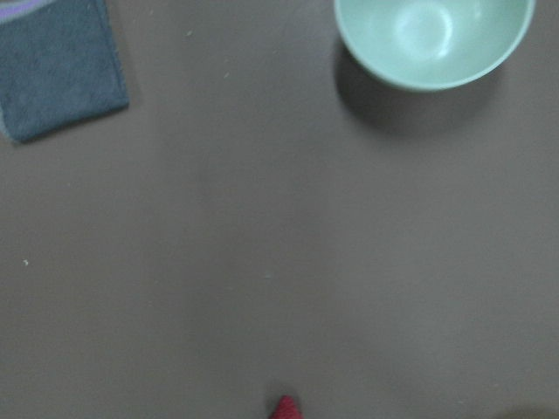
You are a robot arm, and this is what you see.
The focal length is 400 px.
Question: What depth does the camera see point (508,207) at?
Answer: The camera is 323 millimetres from point (508,207).

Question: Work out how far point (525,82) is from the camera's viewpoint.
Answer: 323 millimetres, roughly.

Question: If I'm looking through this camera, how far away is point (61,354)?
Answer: I'd estimate 376 millimetres.

